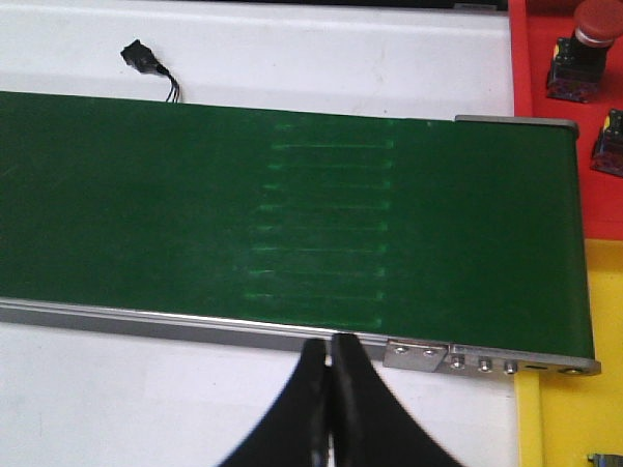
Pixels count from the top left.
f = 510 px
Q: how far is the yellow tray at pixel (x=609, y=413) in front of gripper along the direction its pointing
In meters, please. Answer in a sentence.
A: Only counting the approach direction, the yellow tray at pixel (x=609, y=413) is forward of the fingertip plane by 0.166 meters.
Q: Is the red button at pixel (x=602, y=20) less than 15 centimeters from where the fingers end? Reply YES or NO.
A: NO.
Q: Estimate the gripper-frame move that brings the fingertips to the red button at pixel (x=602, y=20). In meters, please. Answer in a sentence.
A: The fingertips will meet the red button at pixel (x=602, y=20) after a gripper-frame move of 0.185 meters right, 0.086 meters up and 0.291 meters forward.
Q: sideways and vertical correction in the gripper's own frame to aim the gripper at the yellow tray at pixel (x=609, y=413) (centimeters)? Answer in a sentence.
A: To line the gripper up with the yellow tray at pixel (x=609, y=413) in its own frame, it should move 17.1 centimeters right and 14.6 centimeters down.
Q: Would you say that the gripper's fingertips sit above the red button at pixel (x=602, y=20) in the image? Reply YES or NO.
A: NO.
